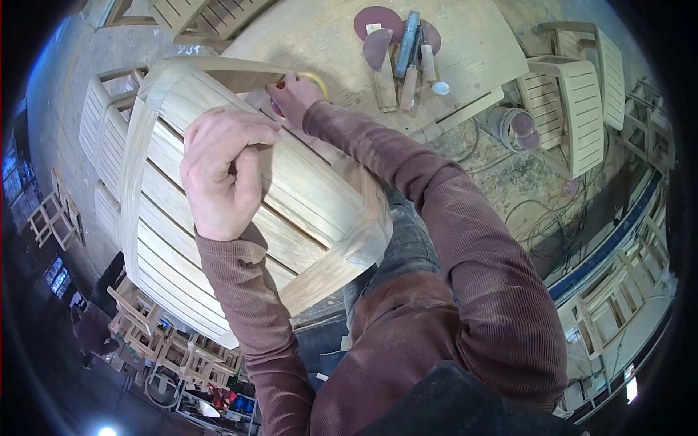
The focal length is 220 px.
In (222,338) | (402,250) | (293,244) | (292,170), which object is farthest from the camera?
(402,250)

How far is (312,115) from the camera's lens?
304mm

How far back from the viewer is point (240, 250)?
0.174 metres

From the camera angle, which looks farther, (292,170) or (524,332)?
(292,170)

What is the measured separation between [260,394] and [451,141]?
1183 mm

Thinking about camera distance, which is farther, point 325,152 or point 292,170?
point 325,152

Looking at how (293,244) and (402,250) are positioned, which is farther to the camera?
(402,250)

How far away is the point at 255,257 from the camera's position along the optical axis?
0.190 metres

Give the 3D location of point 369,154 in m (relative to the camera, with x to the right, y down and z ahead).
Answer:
(0.035, -0.083, 0.276)

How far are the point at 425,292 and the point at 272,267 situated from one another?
283mm

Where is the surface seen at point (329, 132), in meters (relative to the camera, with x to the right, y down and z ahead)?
(-0.018, -0.123, 0.298)

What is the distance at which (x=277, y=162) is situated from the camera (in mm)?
173

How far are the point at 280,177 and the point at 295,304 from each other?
0.558ft

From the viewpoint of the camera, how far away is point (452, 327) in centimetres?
17.0

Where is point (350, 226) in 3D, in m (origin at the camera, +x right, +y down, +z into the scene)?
(0.008, 0.006, 0.201)

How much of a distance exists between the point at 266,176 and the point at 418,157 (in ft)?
0.552

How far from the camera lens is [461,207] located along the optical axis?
0.636 ft

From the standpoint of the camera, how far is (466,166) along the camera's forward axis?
3.444 ft

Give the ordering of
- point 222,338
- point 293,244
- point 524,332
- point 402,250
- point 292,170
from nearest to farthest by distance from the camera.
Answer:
1. point 524,332
2. point 292,170
3. point 293,244
4. point 222,338
5. point 402,250

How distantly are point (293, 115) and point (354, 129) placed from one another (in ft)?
0.388

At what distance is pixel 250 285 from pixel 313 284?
0.070 m

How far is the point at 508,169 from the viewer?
101.9 centimetres

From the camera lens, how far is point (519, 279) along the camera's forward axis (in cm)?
12.3
